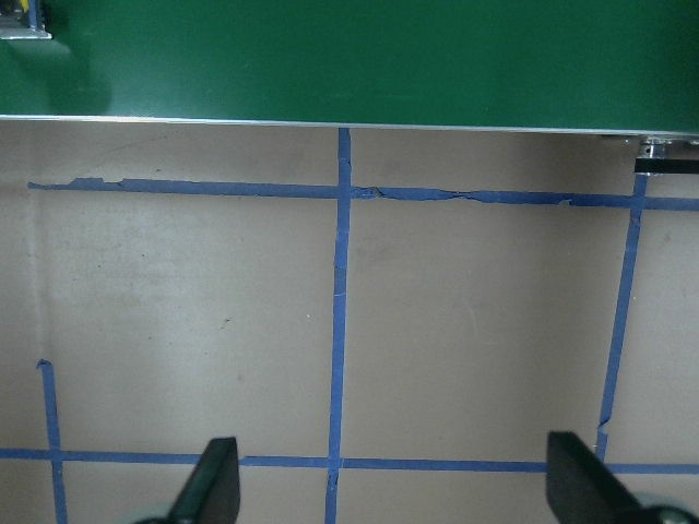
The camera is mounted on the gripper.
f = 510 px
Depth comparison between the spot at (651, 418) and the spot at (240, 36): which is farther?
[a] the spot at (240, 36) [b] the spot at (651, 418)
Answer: [b] the spot at (651, 418)
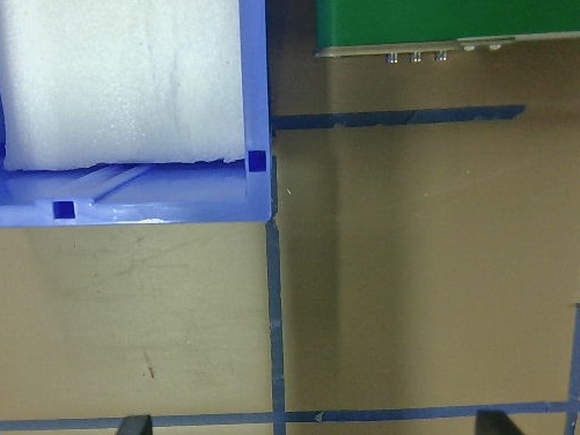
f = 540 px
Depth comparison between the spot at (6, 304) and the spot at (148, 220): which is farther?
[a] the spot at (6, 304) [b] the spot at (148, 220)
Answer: [a] the spot at (6, 304)
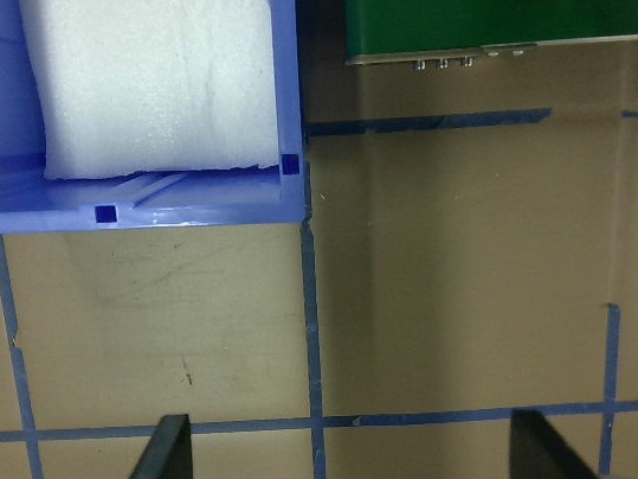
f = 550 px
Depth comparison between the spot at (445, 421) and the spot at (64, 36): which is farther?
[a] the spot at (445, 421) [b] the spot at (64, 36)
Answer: [a] the spot at (445, 421)
